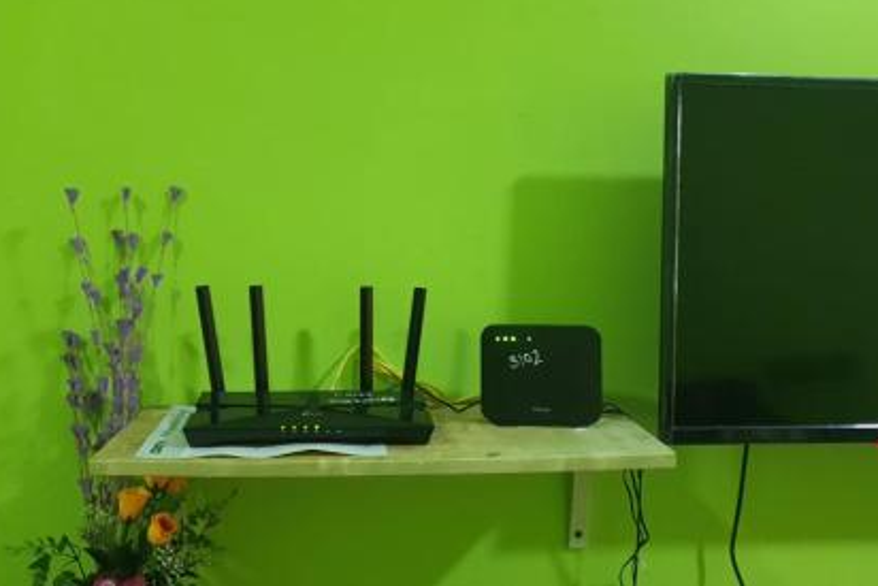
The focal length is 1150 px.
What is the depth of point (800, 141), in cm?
132.4
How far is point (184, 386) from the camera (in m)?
1.423
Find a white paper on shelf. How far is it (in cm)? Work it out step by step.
Position in the image: (182, 448)
Edges: (148, 437), (386, 452)
Apparent size = √((386 − 148)² + (452 − 437)²) = 238 px
Real size ≈ 25.8 cm
Distance = focal length × real size ÷ apparent size = 1150 × 25.8 ÷ 238 = 124.7 cm
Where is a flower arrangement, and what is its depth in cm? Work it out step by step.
Position in the image: (111, 329)
Edges: (84, 499), (131, 190)
Apparent size = √((131 − 84)² + (499 − 190)²) = 313 px
Real size ≈ 37.6 cm
Distance = focal length × real size ÷ apparent size = 1150 × 37.6 ÷ 313 = 138.1 cm
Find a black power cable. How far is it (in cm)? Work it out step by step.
Position in the image: (738, 514)
Edges: (738, 582), (744, 444)
Apparent size = √((744 − 738)² + (582 − 444)²) = 138 px
Real size ≈ 17.9 cm
Distance = focal length × real size ÷ apparent size = 1150 × 17.9 ÷ 138 = 149.2 cm
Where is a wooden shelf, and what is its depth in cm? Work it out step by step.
Position in the image: (418, 461)
Edges: (90, 465), (665, 448)
Apparent size = √((665 − 90)² + (465 − 448)²) = 575 px
Real size ≈ 61.9 cm
Distance = focal length × real size ÷ apparent size = 1150 × 61.9 ÷ 575 = 123.8 cm
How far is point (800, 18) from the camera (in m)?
1.466
